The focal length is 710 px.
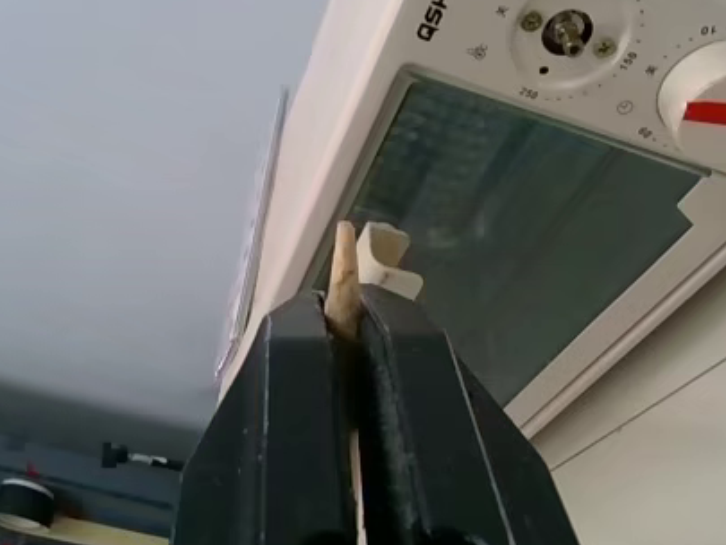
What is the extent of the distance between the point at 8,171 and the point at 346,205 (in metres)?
0.650

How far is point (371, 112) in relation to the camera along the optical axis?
25.9 centimetres

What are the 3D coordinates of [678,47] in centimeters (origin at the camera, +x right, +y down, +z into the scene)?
(10.1, -7.2, 23.7)

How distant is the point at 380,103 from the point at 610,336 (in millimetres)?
175

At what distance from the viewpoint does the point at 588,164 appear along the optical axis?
0.930 feet

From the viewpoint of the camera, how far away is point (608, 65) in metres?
0.242

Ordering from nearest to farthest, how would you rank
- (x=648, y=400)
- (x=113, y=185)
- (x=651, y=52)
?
1. (x=651, y=52)
2. (x=648, y=400)
3. (x=113, y=185)

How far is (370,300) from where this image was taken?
86 mm

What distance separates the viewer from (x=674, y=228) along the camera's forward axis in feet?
0.989

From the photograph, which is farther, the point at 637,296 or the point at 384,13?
the point at 637,296

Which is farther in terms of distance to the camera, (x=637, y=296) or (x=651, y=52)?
(x=637, y=296)

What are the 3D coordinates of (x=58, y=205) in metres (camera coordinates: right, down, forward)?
(-0.361, -0.080, 0.816)

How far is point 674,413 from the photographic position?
36.0 cm

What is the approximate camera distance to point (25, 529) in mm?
1123

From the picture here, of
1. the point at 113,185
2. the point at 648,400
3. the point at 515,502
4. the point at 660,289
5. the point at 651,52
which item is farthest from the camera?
the point at 113,185

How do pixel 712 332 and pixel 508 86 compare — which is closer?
pixel 508 86

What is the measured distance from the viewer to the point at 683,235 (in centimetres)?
30.3

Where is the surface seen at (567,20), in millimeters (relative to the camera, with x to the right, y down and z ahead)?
(65, -81, 233)

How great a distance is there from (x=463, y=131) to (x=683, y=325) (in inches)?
6.97

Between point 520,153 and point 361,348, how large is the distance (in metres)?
0.213

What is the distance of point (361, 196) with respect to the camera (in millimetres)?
286

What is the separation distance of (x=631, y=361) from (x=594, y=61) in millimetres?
211

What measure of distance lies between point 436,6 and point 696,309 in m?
0.217
